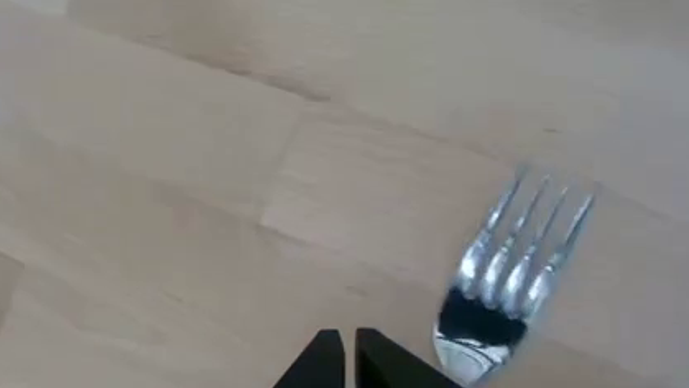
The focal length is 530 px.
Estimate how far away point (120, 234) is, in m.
0.198
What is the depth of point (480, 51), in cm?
17.9
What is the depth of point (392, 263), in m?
0.176
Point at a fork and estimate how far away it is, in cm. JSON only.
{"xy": [499, 291], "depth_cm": 16.7}
